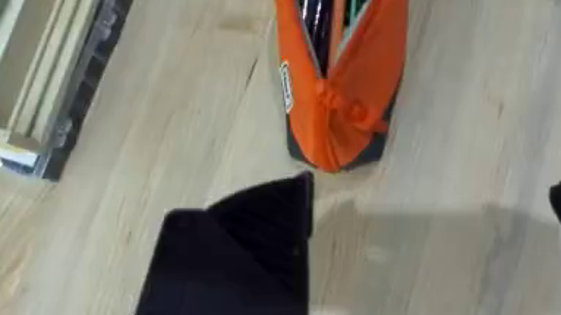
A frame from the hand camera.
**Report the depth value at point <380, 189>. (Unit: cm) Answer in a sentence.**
Its depth is about 42.6 centimeters.

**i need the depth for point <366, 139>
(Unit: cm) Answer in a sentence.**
Its depth is about 39.2 centimeters.

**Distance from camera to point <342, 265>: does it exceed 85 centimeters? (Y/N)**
N.

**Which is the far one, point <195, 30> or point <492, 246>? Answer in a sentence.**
Point <195, 30> is farther.

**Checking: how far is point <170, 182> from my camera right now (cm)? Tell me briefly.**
Somewhere near 46.7 centimeters.

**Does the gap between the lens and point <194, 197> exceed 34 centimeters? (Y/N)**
Y.

